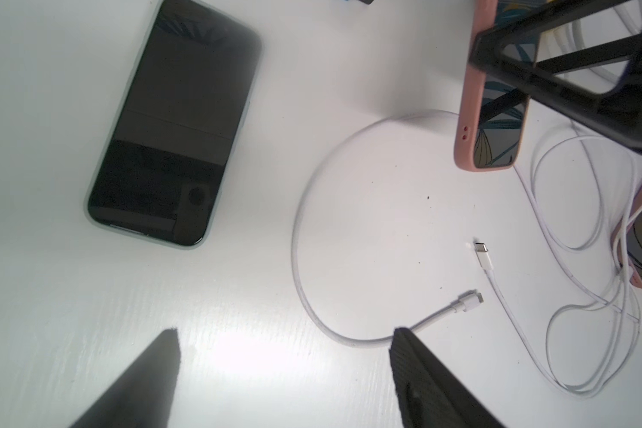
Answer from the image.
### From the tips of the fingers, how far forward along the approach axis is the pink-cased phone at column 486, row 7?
13.2 cm

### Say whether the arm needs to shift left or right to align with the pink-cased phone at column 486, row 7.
right

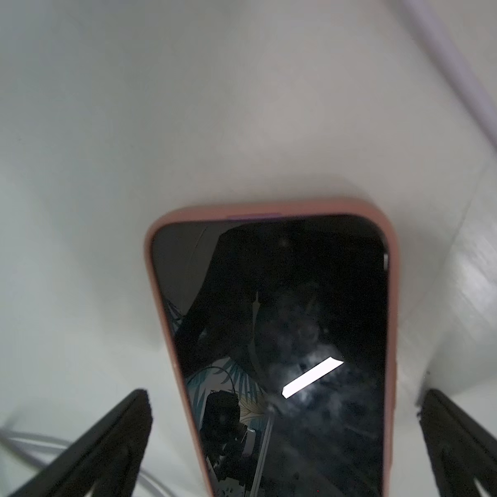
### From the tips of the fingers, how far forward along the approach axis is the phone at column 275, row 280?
0.9 cm

